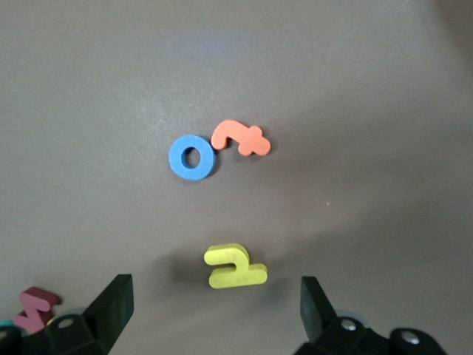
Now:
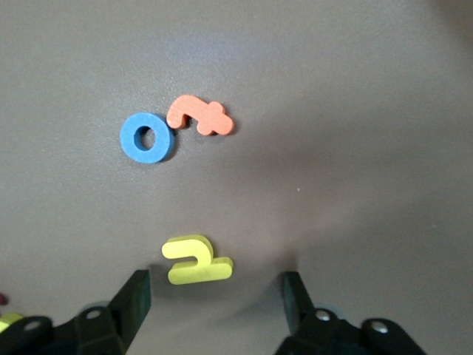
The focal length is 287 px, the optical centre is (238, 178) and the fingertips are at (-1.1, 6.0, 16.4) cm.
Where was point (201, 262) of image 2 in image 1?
[239, 268]
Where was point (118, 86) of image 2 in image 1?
[166, 111]
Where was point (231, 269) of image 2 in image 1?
[266, 275]
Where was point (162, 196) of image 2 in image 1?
[204, 208]
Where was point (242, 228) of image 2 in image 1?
[276, 238]
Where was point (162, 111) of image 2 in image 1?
[205, 133]
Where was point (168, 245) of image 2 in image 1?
[209, 252]
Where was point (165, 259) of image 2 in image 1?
[206, 265]
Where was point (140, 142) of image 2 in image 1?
[185, 160]
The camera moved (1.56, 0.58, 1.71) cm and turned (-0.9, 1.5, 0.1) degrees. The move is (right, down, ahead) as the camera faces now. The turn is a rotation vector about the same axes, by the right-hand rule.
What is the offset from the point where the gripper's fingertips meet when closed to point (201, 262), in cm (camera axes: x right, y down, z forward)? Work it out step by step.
Match in image 1: (239, 268)
Lens distortion: small
Without the rotation = (239, 268) rotated by (0.9, -1.5, -0.1) degrees = (232, 263)
Disparity in x = 232 - 201 = 31 px
Pixels from centre = 232 - 238 = -6 px
Depth = (focal length * move right - pixels from centre * move ahead) / disparity = (287 * 1.56 - (-6) * 1.71) / 31 = (447.72 - (-10.26)) / 31 = 457.98 / 31 = 14.8 cm
Right of the camera = (x - centre x) * depth / focal length = (201 - 238) * 14.8 / 287 = -1.9 cm
Down from the camera = (y - centre y) * depth / focal length = (262 - 178) * 14.8 / 287 = 4.3 cm
Offset = (right, down, depth) - fingertips = (-1.9, 4.3, 14.8) - (-1.1, 6.0, 16.4) = (-0.8, -1.7, -1.6) cm
Would the fingertips close on that exact spot? no
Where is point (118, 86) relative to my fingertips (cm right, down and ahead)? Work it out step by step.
Match in image 1: (166, 111)
Lens distortion: small
Without the rotation = (166, 111) rotated by (0.9, -1.5, -0.1) degrees = (158, 106)
Disparity in x = 158 - 118 = 40 px
Pixels from centre = 158 - 238 = -80 px
Depth = (focal length * move right - pixels from centre * move ahead) / disparity = (287 * 1.56 - (-80) * 1.71) / 40 = (447.72 - (-136.8)) / 40 = 584.52 / 40 = 14.6 cm
Right of the camera = (x - centre x) * depth / focal length = (118 - 238) * 14.6 / 287 = -6.1 cm
Down from the camera = (y - centre y) * depth / focal length = (86 - 178) * 14.6 / 287 = -4.7 cm
Offset = (right, down, depth) - fingertips = (-6.1, -4.7, 14.6) - (-1.1, 6.0, 16.4) = (-5.0, -10.7, -1.8) cm
Would the fingertips close on that exact spot? no
